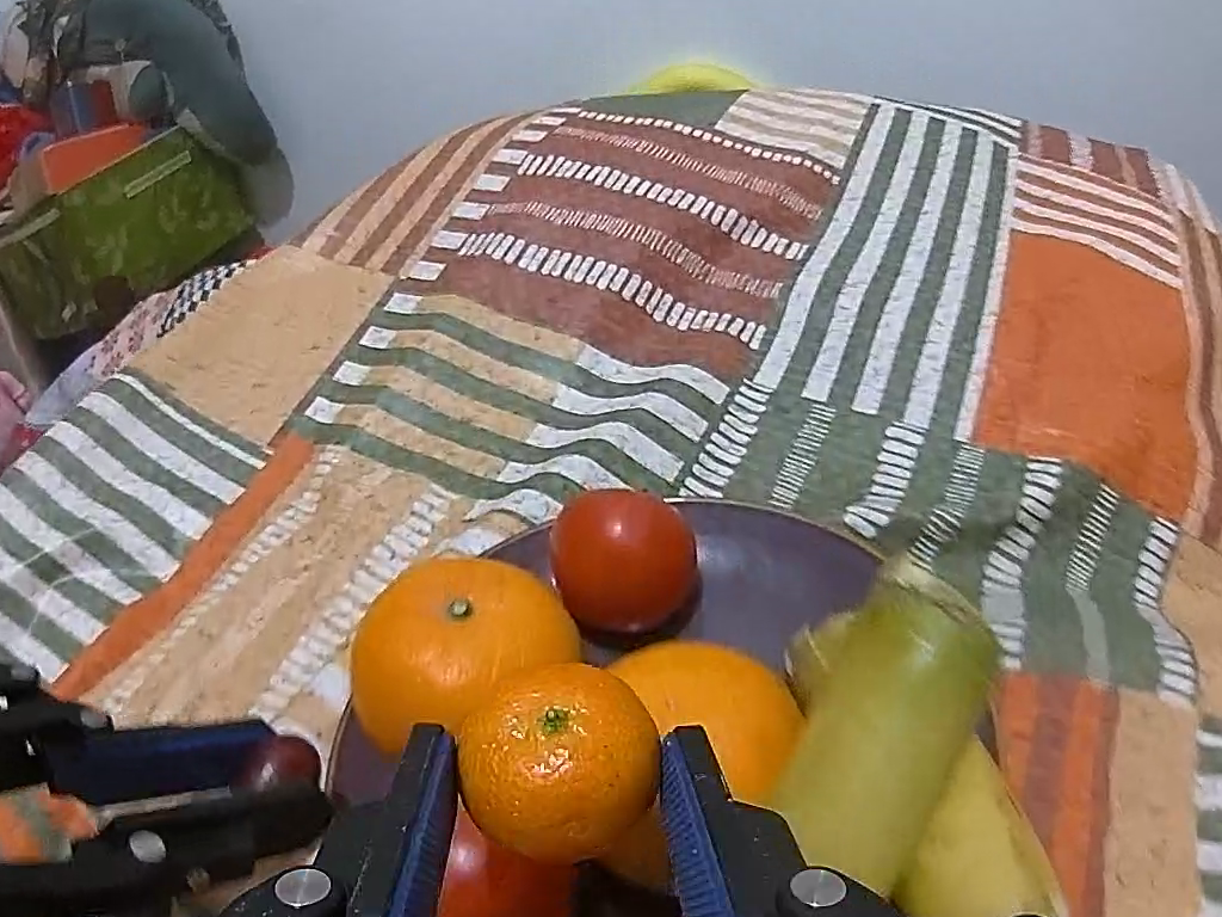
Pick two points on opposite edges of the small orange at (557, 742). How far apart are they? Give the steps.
Real size: about 3.4 cm
Edges: (554, 664), (563, 865)
Size in pixels = sqrt((563 - 554)^2 + (865 - 664)^2) = 201 px
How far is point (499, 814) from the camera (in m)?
0.114
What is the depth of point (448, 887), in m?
0.157
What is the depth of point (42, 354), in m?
1.318
